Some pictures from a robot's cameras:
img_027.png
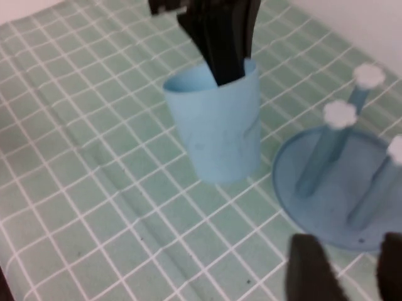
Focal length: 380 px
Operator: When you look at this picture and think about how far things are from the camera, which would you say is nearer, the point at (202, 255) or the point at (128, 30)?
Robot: point at (202, 255)
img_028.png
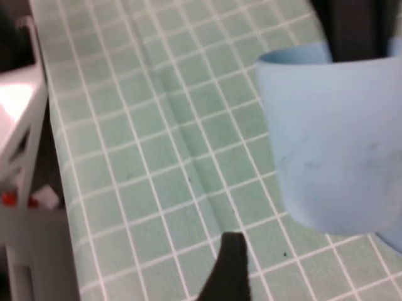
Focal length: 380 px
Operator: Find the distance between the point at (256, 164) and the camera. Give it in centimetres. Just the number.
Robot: 44.1
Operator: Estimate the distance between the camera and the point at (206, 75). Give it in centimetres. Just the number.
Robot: 49.7
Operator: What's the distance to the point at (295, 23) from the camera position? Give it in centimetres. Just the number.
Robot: 52.6
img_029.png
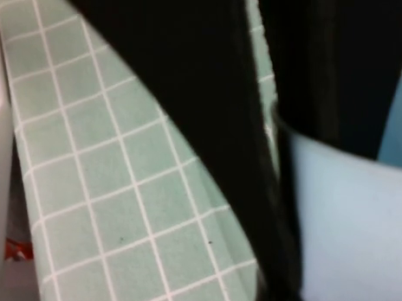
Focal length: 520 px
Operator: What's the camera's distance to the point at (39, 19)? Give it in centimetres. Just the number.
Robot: 52.9
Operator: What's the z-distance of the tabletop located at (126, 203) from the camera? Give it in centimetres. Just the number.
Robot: 42.9
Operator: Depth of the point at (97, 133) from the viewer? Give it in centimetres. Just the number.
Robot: 46.2
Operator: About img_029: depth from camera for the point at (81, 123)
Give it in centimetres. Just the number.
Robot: 46.9
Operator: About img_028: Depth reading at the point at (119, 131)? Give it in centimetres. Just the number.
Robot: 46.5
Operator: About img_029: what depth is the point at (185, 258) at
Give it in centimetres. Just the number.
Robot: 40.1
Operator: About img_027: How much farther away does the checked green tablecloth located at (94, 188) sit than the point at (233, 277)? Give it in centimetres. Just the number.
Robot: 6.4
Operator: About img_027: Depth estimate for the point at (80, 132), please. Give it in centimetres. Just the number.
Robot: 54.7
